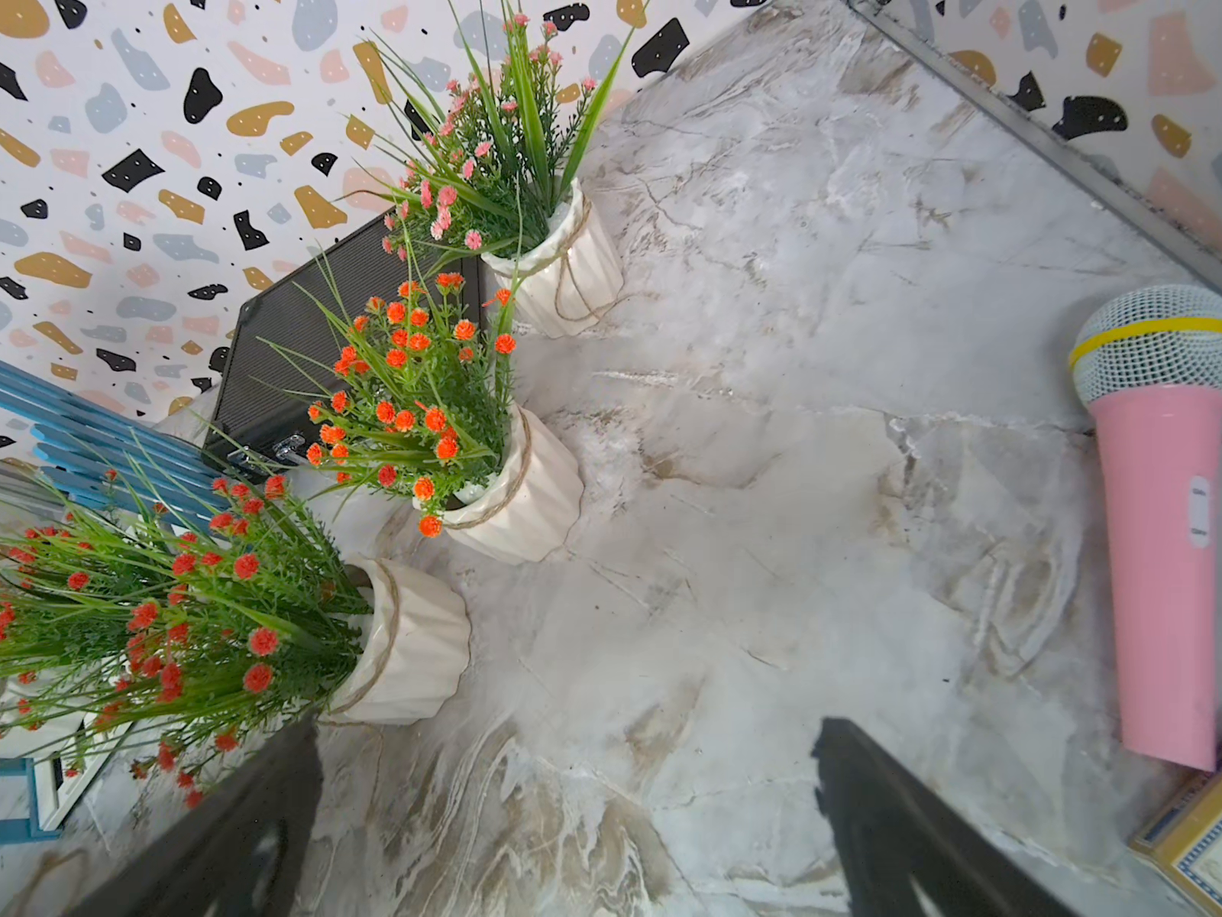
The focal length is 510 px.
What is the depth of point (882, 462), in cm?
27.6
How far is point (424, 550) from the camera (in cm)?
40.2
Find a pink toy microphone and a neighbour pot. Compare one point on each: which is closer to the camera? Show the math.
Pink toy microphone: pixel (1158, 358), depth ~ 20.8 cm
Neighbour pot: pixel (400, 682), depth ~ 29.8 cm
Depths: 20.8 < 29.8
Closer: pink toy microphone
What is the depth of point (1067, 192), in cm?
28.8
